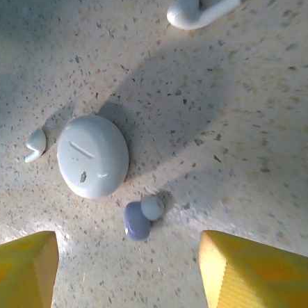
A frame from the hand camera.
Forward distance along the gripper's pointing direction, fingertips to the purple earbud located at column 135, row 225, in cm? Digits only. 4.3
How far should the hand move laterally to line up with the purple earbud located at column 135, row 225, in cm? 0.4 to the right
